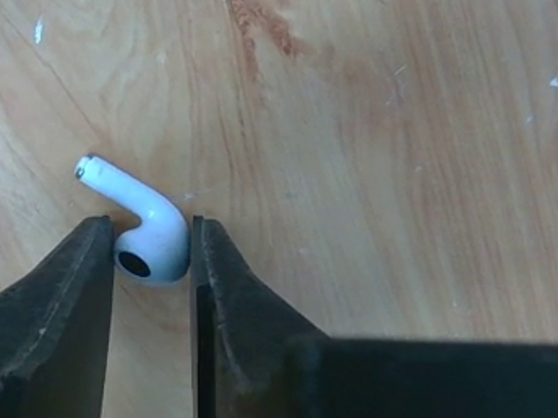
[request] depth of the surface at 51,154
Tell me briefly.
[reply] The distance from the camera to the surface at 51,154 is 14.1 cm.
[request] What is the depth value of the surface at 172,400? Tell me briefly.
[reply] The camera sees the surface at 172,400 at a depth of 16.6 cm.
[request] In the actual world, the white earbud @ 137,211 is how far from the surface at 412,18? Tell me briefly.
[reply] The white earbud @ 137,211 and the surface at 412,18 are 6.9 cm apart.
